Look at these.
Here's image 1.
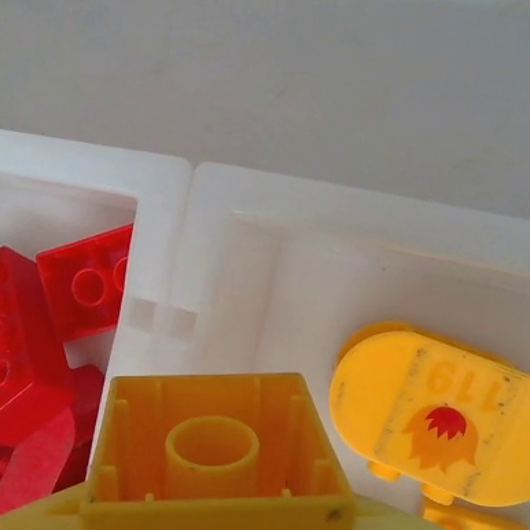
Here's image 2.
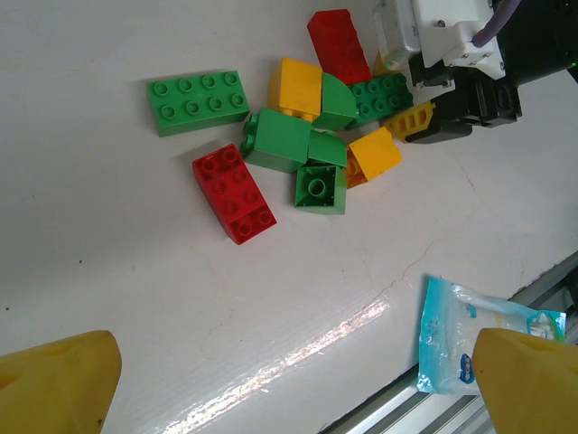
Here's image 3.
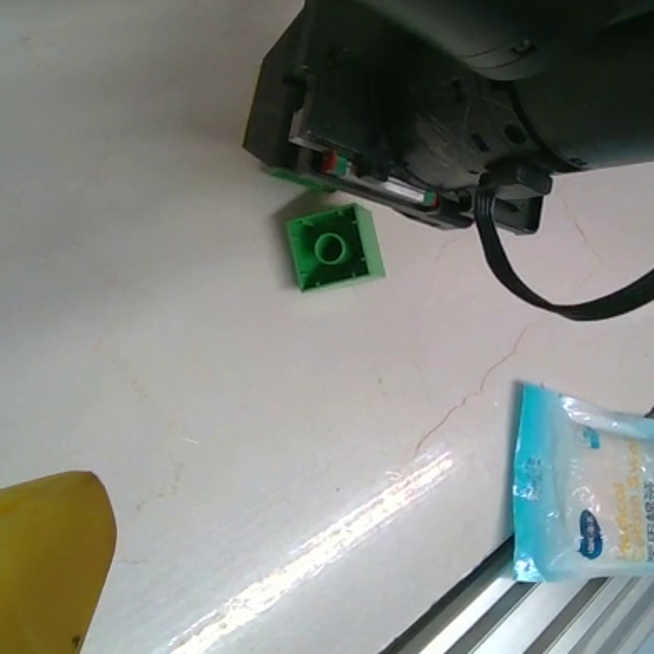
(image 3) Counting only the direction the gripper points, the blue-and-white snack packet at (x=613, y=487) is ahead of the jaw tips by 197 mm.
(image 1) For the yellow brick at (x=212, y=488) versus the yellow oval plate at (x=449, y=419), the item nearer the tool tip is the yellow brick.
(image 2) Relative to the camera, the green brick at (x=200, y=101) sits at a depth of 238 mm.
